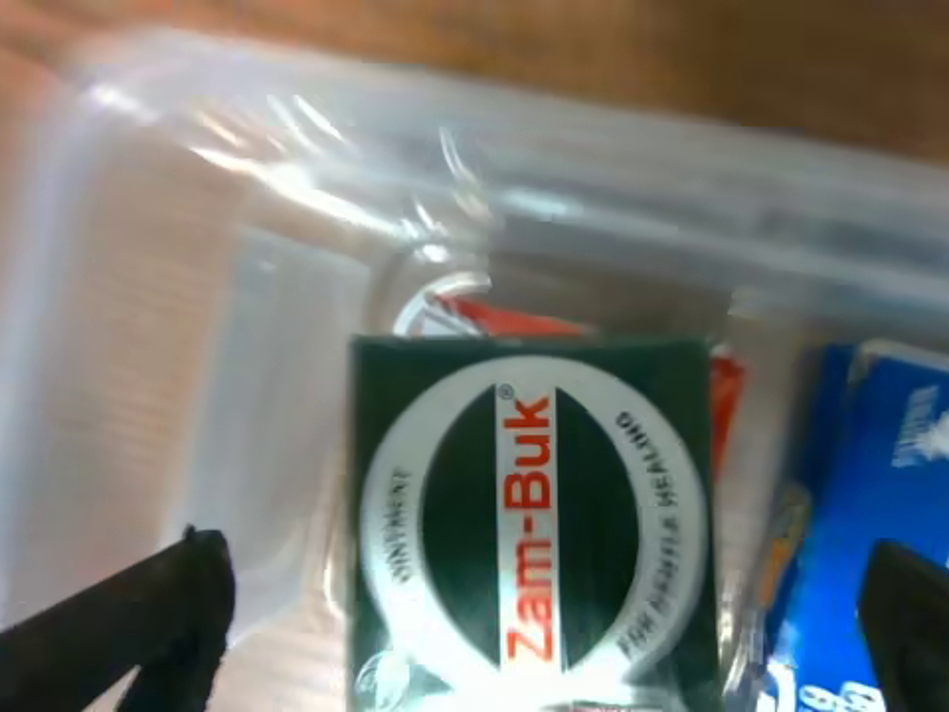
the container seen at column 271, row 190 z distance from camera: 18 cm
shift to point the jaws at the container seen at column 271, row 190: left: 8 cm; up: 4 cm
